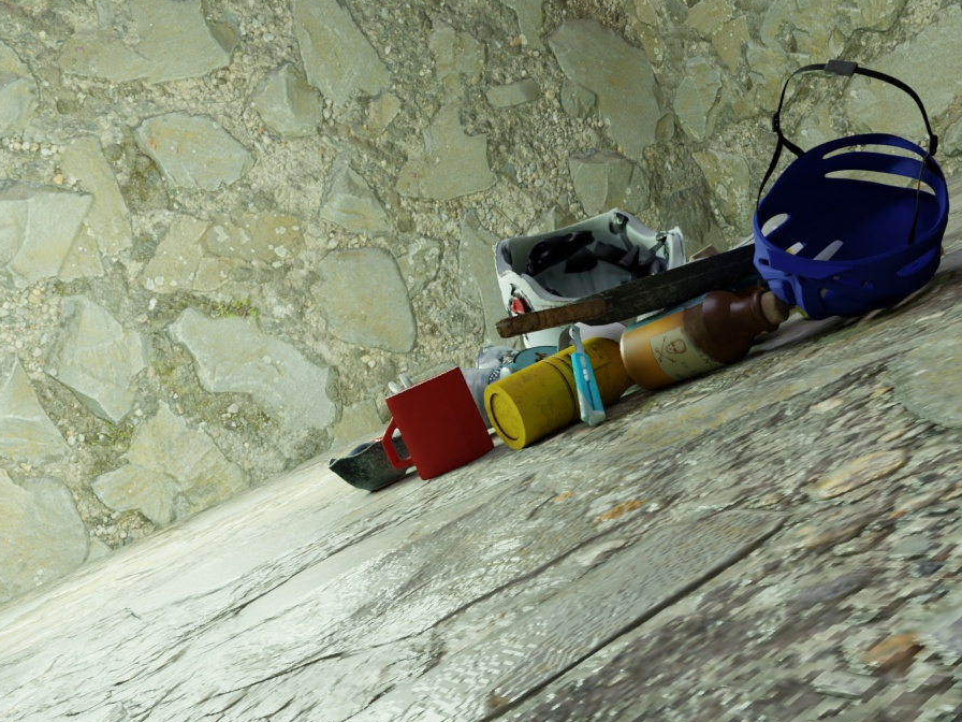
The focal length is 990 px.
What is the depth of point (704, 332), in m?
0.861
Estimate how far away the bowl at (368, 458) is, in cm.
118.6
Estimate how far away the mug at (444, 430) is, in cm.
106.7
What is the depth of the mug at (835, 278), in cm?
95.7
